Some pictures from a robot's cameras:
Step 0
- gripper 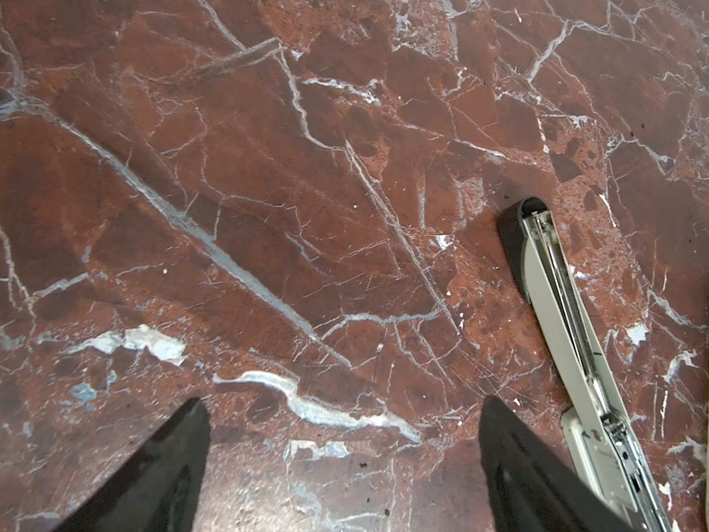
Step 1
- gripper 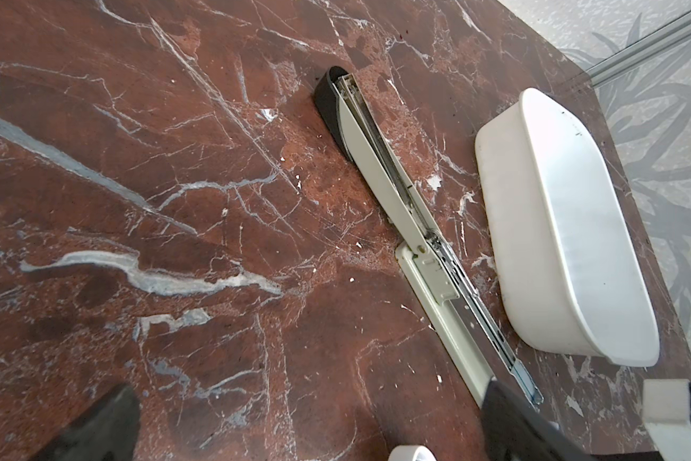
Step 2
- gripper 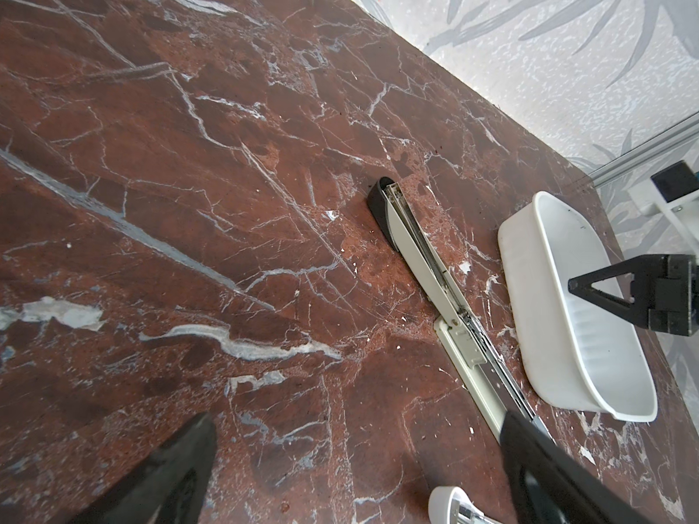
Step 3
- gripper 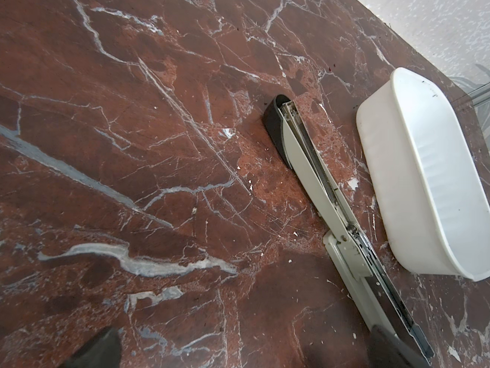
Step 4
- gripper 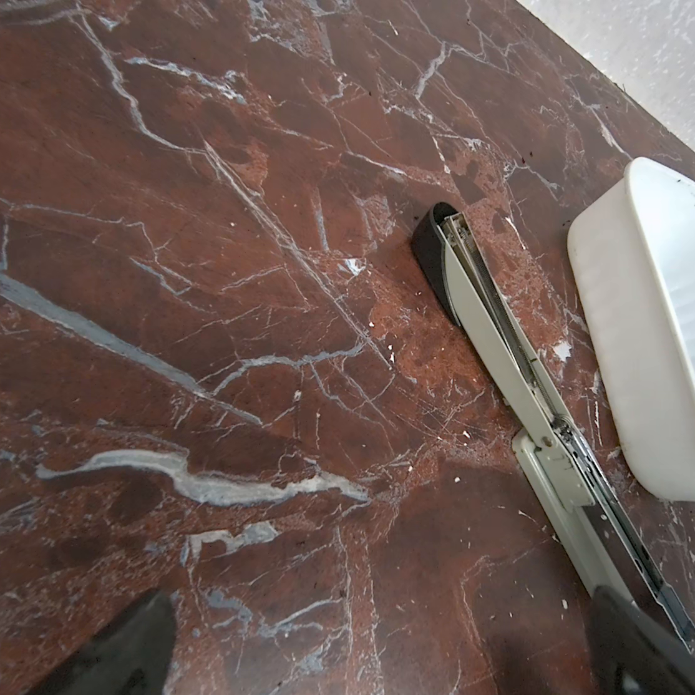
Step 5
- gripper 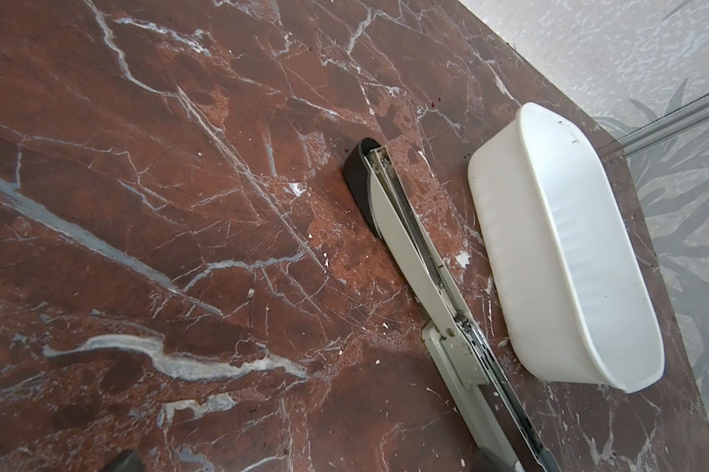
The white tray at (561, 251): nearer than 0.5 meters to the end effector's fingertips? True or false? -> true
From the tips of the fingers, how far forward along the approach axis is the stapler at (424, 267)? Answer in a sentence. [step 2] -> The forward offset of the stapler at (424, 267) from the gripper's fingertips along the gripper's axis is 0.18 meters.
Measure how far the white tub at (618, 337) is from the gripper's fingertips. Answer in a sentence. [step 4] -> The gap between the jaw tips and the white tub at (618, 337) is about 0.29 meters.
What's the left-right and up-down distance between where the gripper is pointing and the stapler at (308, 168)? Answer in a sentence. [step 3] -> Centering the claw on the stapler at (308, 168) means moving it 0.07 meters to the right and 0.00 meters up.
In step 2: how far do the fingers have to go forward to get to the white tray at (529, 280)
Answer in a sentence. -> In the gripper's forward direction, the gap from the tips to the white tray at (529, 280) measures 0.23 meters.
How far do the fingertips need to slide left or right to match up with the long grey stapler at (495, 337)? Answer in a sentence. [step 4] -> I need to move sideways to line up with the long grey stapler at (495, 337), and the move is 0.07 meters to the right.
